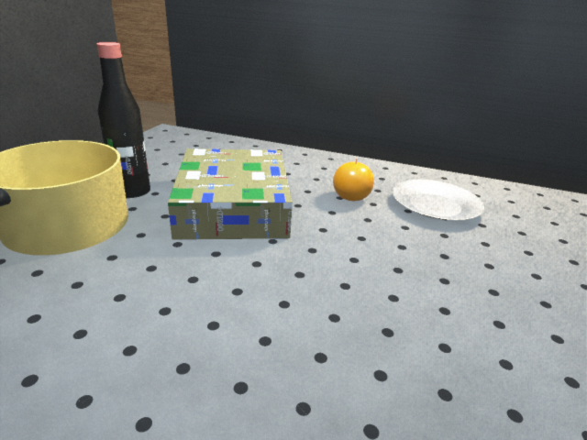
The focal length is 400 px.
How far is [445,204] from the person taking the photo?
69.2 centimetres

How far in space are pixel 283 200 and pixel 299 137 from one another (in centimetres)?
47.8

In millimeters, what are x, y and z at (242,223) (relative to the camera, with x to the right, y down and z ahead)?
(-71, 4, 555)

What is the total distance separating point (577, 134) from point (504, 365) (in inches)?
24.72

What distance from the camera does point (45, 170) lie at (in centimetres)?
60.6

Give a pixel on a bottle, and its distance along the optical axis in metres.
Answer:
(122, 121), 0.594 metres

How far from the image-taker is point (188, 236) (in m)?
0.556

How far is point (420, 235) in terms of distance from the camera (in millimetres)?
607

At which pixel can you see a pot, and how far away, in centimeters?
[63,205], 48.6 centimeters

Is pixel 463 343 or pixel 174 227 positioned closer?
pixel 463 343

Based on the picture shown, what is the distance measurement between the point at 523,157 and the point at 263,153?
1.856 ft

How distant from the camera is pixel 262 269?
0.510 meters

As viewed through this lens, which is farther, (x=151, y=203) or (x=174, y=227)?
(x=151, y=203)

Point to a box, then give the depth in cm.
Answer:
(230, 195), 55.3 cm

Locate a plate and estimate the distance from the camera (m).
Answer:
(437, 199), 0.709 m

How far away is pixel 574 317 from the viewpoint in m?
0.465

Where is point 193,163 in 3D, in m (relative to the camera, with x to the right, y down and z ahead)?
(-0.161, -0.091, 0.644)

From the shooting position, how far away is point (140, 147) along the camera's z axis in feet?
2.077

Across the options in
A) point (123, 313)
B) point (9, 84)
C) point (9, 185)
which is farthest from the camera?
point (9, 84)

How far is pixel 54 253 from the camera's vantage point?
0.512m

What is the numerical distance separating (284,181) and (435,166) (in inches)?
18.55
